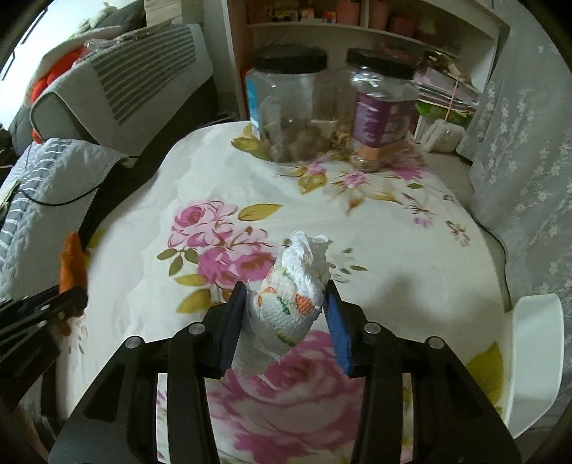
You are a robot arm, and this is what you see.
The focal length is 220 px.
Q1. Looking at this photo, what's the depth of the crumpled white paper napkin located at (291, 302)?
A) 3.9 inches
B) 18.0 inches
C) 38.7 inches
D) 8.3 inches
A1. A

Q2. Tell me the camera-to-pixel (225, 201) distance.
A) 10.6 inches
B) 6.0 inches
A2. A

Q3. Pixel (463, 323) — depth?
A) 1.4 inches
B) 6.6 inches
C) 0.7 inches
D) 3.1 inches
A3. B

